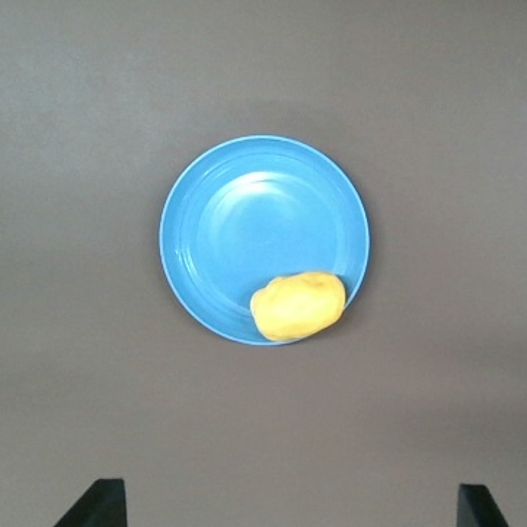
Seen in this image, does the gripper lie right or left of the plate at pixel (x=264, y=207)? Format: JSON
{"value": "right"}
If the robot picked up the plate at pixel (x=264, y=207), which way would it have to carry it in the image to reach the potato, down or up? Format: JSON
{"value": "down"}
